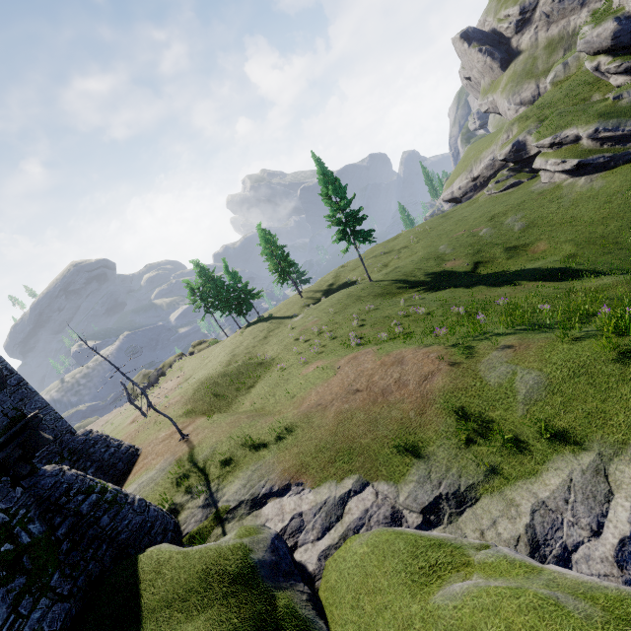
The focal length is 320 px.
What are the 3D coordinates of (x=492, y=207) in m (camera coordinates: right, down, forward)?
(22.60, -13.78, 40.28)

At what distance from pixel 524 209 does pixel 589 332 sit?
30.7 m

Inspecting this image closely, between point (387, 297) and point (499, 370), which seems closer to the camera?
point (499, 370)

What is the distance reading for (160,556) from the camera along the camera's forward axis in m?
9.57

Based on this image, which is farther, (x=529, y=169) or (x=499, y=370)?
(x=529, y=169)

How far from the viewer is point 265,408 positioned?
19.6m

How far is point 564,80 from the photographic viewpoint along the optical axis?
44.2 metres

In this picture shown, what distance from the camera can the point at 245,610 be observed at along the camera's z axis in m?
7.83

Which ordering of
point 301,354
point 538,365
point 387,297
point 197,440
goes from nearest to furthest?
point 538,365
point 197,440
point 301,354
point 387,297

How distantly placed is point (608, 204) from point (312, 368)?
3044cm

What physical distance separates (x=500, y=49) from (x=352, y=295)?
62327mm

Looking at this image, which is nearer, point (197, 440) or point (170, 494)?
point (170, 494)

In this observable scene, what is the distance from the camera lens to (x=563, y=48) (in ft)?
164

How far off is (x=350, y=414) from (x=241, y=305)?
36878 millimetres

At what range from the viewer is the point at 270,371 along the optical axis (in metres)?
25.9

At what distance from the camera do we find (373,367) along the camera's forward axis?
1605 centimetres

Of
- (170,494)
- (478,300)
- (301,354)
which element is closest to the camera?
(170,494)

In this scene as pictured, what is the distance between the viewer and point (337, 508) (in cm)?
1055

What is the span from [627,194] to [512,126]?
2512 cm

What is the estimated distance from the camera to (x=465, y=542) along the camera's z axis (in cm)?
721

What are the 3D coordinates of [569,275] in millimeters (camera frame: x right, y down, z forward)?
(18080, -2844, 22469)

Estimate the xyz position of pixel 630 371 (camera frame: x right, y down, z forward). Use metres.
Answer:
(8.81, 1.56, 8.83)

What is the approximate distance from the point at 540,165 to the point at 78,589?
49.8m
